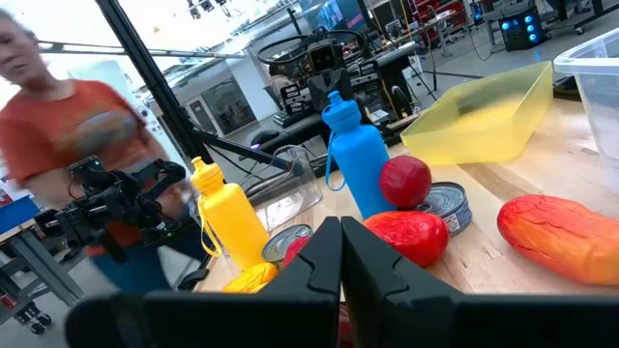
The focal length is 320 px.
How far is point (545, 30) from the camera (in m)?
4.378
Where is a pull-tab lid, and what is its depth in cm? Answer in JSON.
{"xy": [340, 112], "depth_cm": 42.4}
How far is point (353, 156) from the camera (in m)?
0.430
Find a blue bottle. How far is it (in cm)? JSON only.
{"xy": [358, 149], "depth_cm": 42.6}
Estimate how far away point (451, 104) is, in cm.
69.1
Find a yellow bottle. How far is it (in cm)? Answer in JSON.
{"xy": [224, 206], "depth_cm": 47.3}
